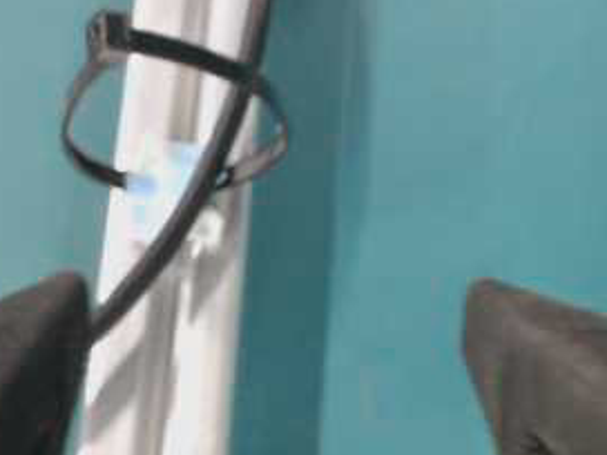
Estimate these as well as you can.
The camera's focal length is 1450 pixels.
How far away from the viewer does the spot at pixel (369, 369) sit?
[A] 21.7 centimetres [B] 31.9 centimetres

[B]

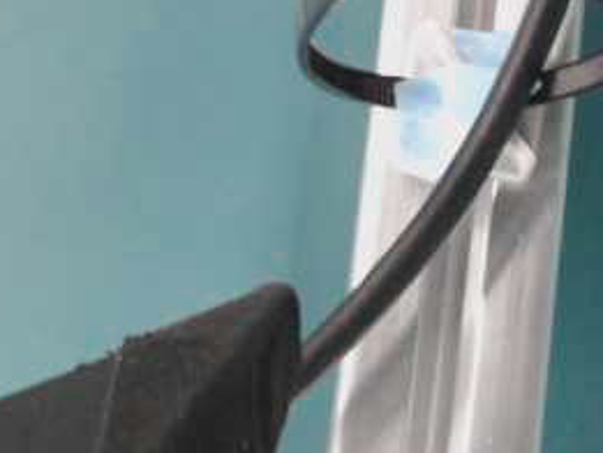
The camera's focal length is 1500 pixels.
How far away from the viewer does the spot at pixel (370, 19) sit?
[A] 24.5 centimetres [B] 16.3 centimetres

[A]

